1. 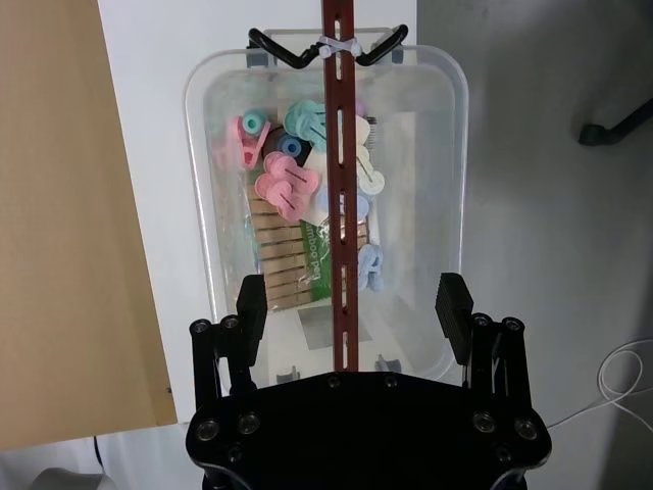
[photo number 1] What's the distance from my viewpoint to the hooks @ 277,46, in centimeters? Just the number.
24.1
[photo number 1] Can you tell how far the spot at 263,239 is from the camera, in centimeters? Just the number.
40.3
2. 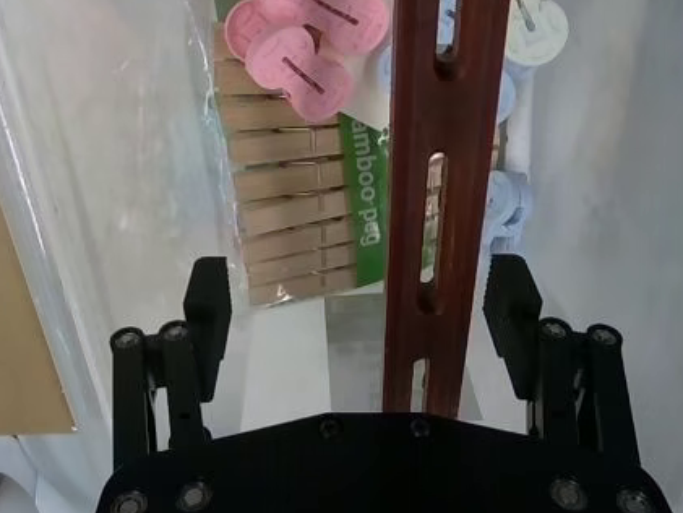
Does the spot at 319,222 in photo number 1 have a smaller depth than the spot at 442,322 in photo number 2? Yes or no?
no
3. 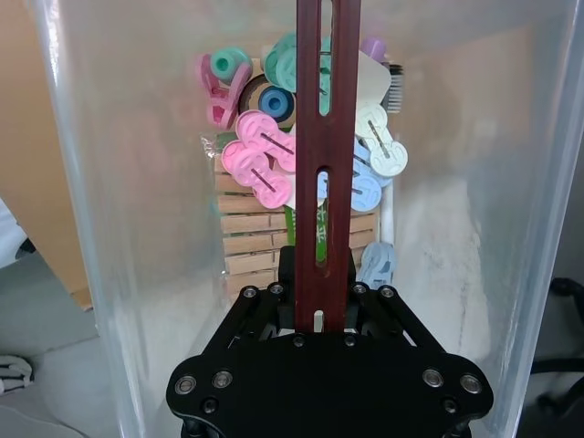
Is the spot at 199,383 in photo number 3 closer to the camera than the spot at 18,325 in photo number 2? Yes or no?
yes
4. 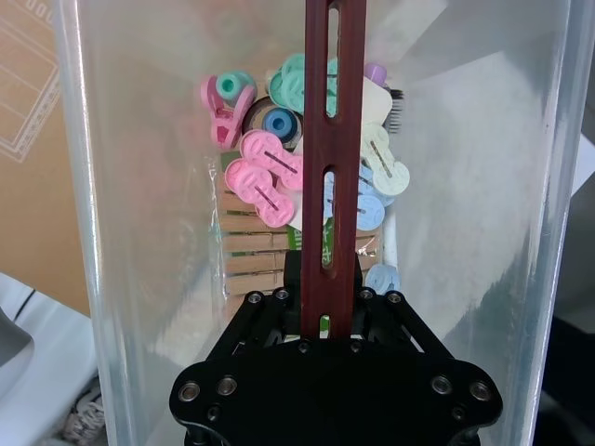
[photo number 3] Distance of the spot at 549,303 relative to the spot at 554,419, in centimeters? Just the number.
50.6
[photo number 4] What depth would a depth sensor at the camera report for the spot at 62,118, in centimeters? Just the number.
38.8
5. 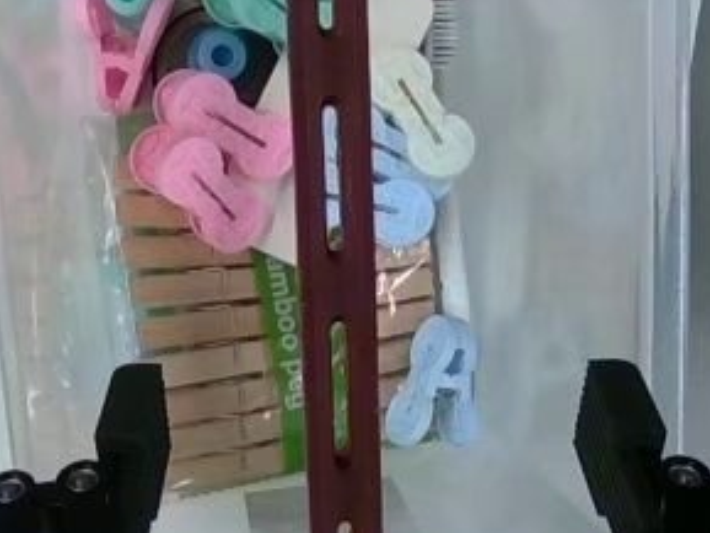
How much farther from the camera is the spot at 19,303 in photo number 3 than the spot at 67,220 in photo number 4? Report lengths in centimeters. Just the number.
54.6
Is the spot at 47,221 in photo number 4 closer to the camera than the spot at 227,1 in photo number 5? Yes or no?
no
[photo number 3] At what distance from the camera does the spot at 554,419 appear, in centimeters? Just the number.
138.4
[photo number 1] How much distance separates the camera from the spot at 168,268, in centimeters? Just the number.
45.3
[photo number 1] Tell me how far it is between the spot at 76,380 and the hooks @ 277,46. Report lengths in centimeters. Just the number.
47.2
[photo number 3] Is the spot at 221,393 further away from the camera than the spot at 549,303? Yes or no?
no
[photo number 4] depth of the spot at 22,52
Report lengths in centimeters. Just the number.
35.5
